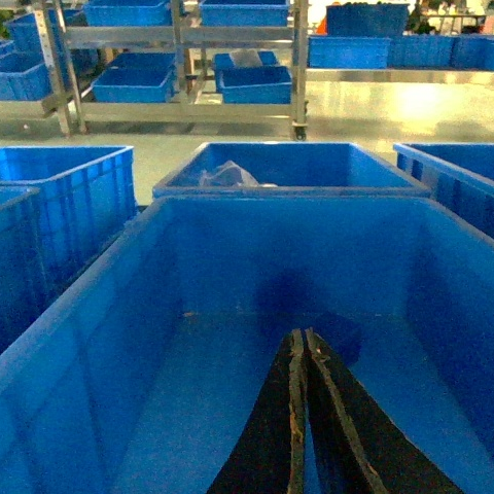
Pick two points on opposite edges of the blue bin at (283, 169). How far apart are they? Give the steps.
Real size ~ 33.8 cm
Edges: (176, 170), (395, 169)
Size in the image = sqrt((395 - 176)**2 + (170 - 169)**2) = 219 px
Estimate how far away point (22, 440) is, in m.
0.198
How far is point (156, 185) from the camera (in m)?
0.528
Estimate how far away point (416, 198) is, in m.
0.485
